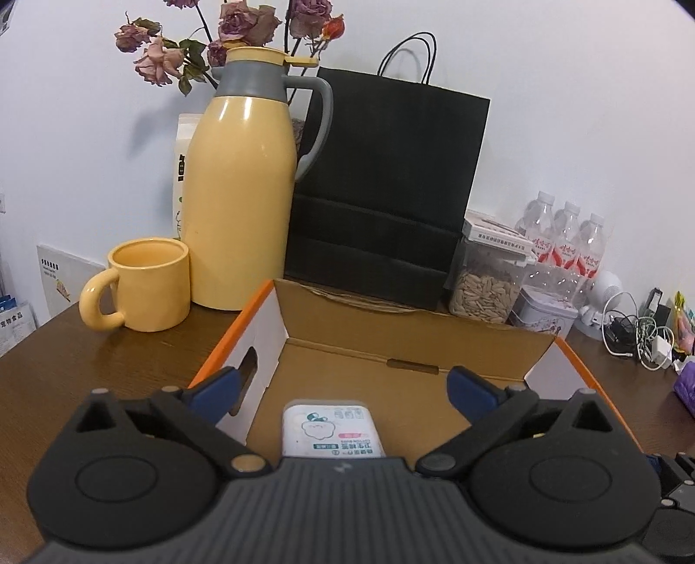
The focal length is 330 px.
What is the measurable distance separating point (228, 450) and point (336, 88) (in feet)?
1.569

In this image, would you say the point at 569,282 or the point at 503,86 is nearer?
the point at 503,86

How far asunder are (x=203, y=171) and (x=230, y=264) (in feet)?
0.362

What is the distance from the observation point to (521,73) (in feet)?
1.388

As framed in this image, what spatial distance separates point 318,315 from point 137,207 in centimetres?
60.0

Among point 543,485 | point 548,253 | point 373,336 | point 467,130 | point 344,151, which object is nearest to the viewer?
point 543,485

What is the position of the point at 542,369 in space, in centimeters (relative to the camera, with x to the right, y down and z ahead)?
(23.2, 9.5, 32.1)

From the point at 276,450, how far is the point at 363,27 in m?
0.631

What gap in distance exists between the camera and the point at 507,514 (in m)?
0.041

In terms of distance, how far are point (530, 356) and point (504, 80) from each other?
46.6cm

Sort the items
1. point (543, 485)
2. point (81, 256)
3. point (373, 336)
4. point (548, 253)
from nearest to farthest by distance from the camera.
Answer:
point (543, 485), point (373, 336), point (548, 253), point (81, 256)

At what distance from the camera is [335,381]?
30.3cm

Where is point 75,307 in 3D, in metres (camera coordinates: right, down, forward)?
(-0.340, 0.024, 0.304)

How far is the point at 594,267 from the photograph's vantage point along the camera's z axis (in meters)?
0.479

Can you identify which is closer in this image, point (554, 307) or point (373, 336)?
point (373, 336)

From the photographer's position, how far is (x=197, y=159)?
313mm

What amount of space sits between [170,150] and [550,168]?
2.508 ft

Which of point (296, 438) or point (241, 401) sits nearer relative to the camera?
point (296, 438)

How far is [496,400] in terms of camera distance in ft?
0.317

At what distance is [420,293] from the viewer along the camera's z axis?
0.484 metres

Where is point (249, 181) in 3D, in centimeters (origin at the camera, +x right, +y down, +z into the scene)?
(-10.2, -11.6, 32.6)

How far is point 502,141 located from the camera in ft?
1.586

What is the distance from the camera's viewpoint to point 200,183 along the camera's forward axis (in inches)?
12.61
